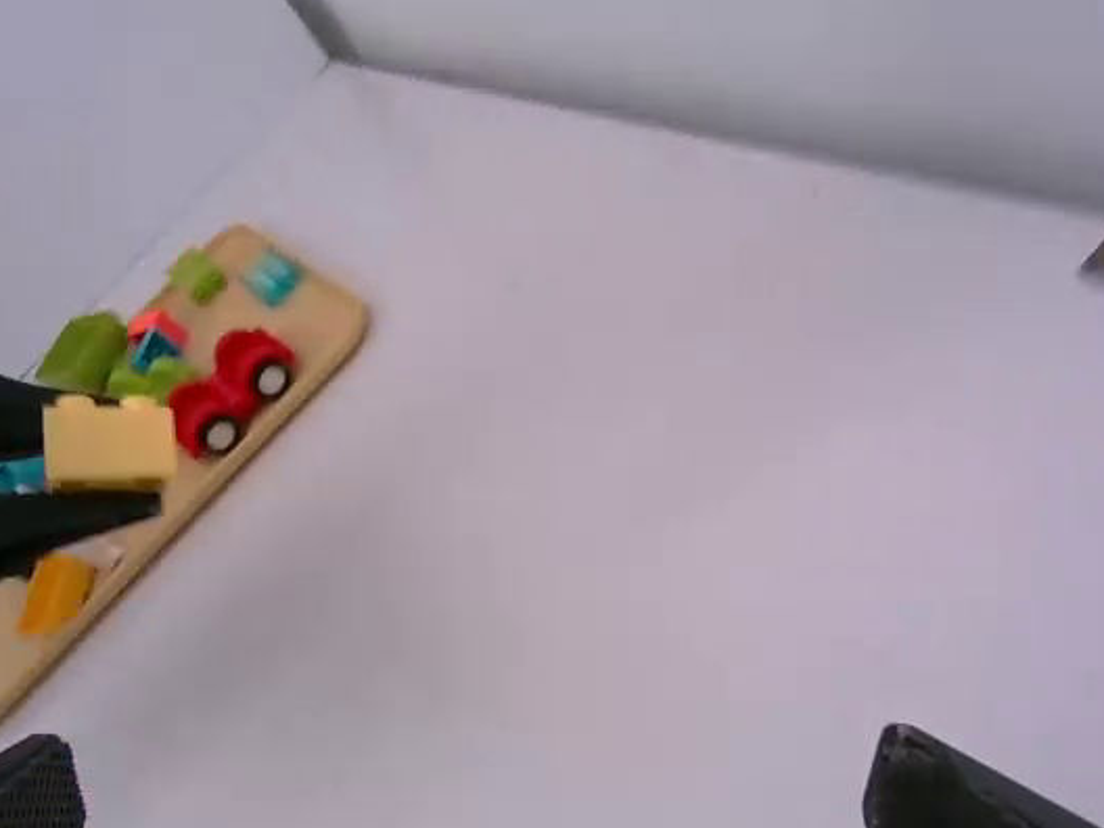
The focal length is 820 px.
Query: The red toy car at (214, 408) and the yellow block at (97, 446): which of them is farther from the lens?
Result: The red toy car is the more distant one.
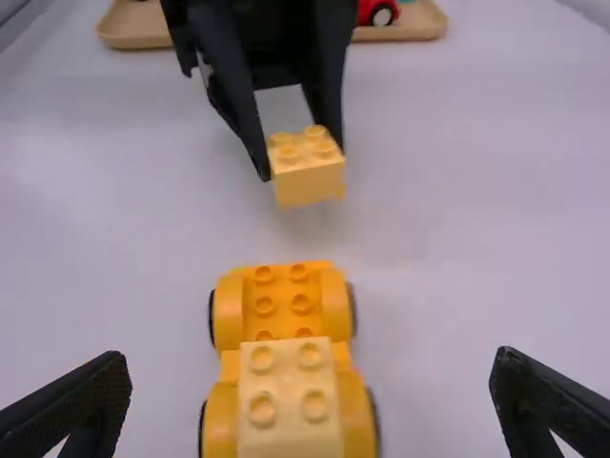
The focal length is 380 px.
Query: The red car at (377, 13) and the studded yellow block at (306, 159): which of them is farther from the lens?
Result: The red car is the more distant one.
